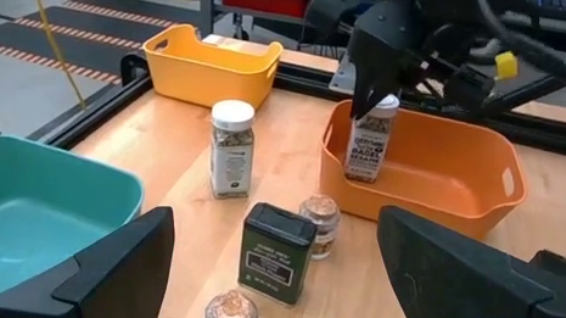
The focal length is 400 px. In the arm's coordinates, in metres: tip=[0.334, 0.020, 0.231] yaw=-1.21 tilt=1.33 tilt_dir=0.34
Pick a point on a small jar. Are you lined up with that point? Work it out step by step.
Small jar: pixel (230, 310)
Going straight down, the gripper lands: below the picture
Offset right in the picture ≈ 0.000 m
Offset up in the picture ≈ 0.096 m
Picture right, in the arm's axes = (cos(yaw), sin(yaw)) = (cos(-1.21), sin(-1.21)) = (0.353, -0.936)
Picture up, in the arm's axes = (-sin(yaw), cos(yaw)) = (0.936, 0.353)
Move = offset right × picture right + offset up × picture up = 0.000 × (0.353, -0.936) + 0.096 × (0.936, 0.353) = (0.090, 0.034) m
Target = tip + move = (0.334, 0.020) + (0.090, 0.034) = (0.424, 0.054) m
Length of the move = √(0.090² + 0.034²) = 0.096 m
Lined up (within 0.02 m)? 0.096 ≥ 0.02, so no
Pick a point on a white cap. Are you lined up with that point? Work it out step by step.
White cap: pixel (230, 112)
Going straight down, the gripper lands: below the picture
Offset right in the picture ≈ -0.008 m
Offset up in the picture ≈ 0.288 m
Picture right, in the arm's axes = (cos(yaw), sin(yaw)) = (cos(-1.21), sin(-1.21)) = (0.353, -0.936)
Picture up, in the arm's axes = (-sin(yaw), cos(yaw)) = (0.936, 0.353)
Move = offset right × picture right + offset up × picture up = -0.008 × (0.353, -0.936) + 0.288 × (0.936, 0.353) = (0.267, 0.109) m
Target = tip + move = (0.334, 0.020) + (0.267, 0.109) = (0.601, 0.129) m
Length of the move = √(0.267² + 0.109²) = 0.288 m
Lined up (within 0.02 m)? 0.288 ≥ 0.02, so no
